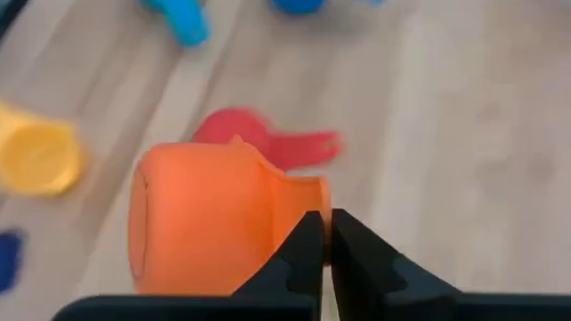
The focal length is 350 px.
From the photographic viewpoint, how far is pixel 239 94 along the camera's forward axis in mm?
363

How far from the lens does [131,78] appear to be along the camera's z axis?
14.13 inches

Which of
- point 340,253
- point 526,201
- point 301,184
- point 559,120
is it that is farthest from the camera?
point 559,120

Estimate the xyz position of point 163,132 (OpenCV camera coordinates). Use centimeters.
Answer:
(-12.1, -2.8, 34.1)

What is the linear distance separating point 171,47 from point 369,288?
0.374 m

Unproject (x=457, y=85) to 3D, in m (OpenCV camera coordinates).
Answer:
(0.198, -0.086, 0.393)

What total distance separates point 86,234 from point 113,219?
25 mm

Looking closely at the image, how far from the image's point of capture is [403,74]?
39.2cm

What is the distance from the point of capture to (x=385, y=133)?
0.363 metres

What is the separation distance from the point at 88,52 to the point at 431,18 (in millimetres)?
399

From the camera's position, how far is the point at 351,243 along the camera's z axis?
78 millimetres

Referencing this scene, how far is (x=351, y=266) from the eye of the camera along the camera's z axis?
0.239 ft

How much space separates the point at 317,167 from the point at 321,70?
11.5cm

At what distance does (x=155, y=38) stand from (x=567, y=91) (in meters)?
0.482

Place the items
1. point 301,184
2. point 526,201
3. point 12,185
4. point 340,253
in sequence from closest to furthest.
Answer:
point 340,253, point 301,184, point 12,185, point 526,201

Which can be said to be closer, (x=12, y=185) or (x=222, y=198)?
(x=222, y=198)

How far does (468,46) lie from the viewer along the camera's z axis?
0.415 m

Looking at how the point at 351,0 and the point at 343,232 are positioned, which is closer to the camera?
the point at 343,232

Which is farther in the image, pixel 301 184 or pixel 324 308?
pixel 324 308

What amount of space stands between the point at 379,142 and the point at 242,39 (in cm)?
18.9

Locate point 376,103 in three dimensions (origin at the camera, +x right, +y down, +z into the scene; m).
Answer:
(0.100, -0.062, 0.375)

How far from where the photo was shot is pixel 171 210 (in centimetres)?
13.3

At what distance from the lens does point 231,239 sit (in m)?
0.136
